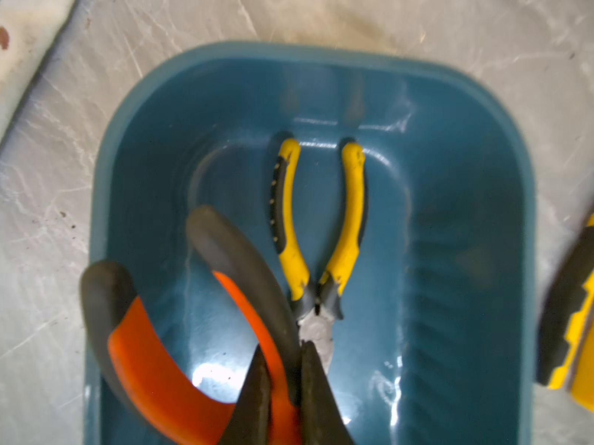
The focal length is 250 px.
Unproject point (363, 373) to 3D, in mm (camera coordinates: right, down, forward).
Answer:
(41, 89, 163)

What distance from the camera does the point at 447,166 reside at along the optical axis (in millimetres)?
139

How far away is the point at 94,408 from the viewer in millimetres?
80

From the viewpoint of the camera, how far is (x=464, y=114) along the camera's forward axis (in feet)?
0.366

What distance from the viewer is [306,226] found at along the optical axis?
0.151 m

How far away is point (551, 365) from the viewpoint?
6.98 inches

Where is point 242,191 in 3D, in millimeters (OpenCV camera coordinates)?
(-32, -17, 143)

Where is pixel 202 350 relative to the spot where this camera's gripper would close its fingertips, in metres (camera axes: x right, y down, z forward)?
(-0.048, 0.021, 0.044)

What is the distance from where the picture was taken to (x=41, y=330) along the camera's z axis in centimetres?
13.0

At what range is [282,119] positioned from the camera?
0.135 m

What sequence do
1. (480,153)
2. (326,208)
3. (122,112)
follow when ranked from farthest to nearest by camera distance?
1. (326,208)
2. (480,153)
3. (122,112)

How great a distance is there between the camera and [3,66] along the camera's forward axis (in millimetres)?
114

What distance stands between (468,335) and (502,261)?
4.1cm

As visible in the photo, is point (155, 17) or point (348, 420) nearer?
point (155, 17)

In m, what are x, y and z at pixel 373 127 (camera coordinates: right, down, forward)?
(0.043, -0.051, 0.144)

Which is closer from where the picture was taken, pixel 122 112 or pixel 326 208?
pixel 122 112

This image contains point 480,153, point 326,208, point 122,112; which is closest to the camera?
point 122,112

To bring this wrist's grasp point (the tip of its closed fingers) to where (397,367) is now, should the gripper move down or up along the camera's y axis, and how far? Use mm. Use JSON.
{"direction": "down", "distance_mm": 40}

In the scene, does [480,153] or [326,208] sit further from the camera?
[326,208]

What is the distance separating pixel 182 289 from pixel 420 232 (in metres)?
0.147

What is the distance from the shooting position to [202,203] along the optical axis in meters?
0.139

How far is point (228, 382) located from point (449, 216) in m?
0.154

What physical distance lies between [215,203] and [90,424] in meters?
0.098

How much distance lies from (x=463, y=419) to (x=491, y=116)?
14.0 cm

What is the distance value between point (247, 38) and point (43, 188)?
14.1cm

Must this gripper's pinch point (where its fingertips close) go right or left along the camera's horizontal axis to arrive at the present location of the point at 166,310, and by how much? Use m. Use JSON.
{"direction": "left", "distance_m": 0.062}

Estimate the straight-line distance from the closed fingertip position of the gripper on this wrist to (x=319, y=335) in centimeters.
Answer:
5.1
